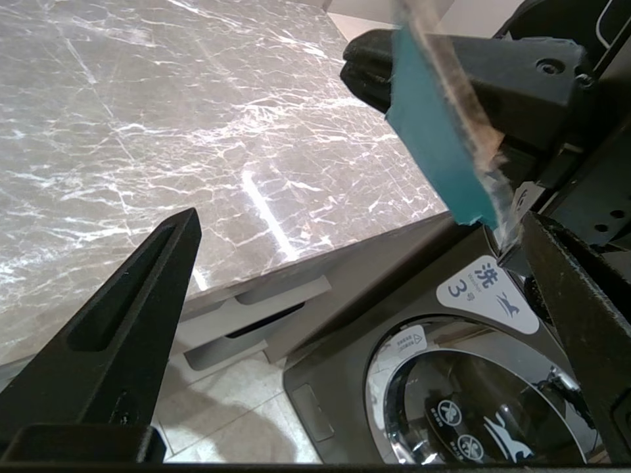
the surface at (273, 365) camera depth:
1.433m
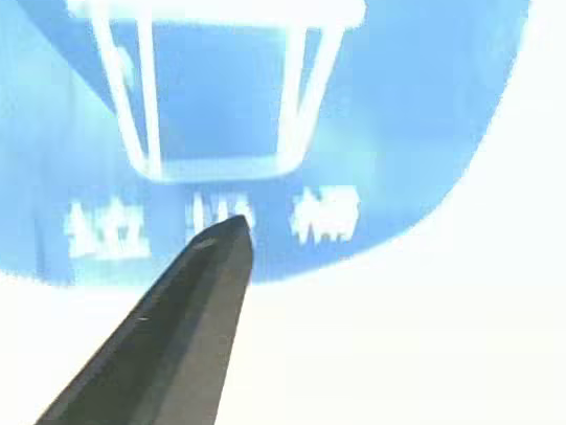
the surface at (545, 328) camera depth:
0.241m
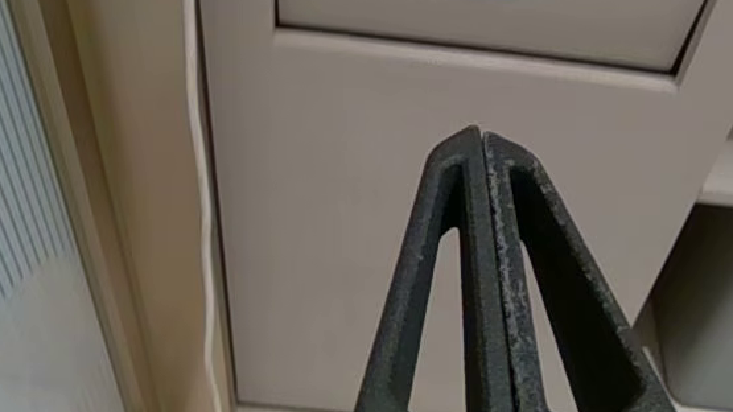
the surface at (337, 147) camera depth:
0.735m
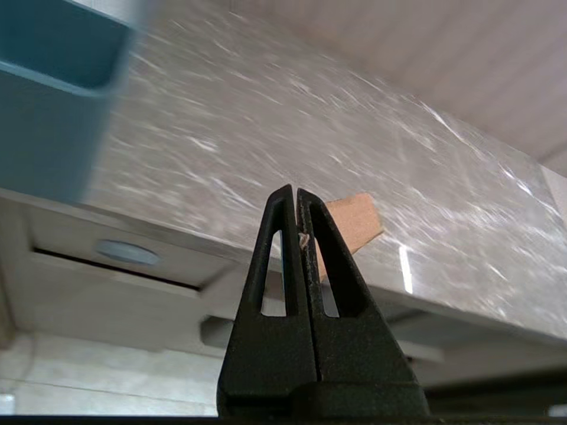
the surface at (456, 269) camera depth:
0.704m
